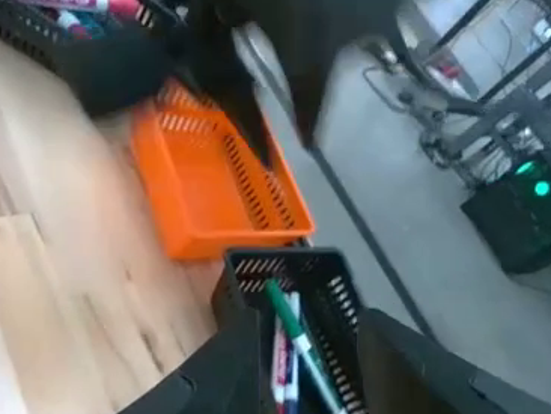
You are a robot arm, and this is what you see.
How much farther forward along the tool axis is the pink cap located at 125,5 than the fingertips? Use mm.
353mm.
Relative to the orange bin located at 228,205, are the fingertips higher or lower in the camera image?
Lower.
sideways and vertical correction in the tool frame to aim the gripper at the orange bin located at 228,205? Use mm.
Left: 40mm and down: 63mm.
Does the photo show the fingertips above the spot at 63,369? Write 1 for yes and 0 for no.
1.
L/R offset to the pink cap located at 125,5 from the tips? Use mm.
Left: 125mm.
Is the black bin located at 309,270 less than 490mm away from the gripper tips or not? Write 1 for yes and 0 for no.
1
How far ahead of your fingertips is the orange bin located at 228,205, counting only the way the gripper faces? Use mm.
306mm.
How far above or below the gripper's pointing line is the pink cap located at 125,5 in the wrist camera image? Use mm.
Up: 97mm.
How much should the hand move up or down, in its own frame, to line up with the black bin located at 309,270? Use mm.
Down: 99mm.
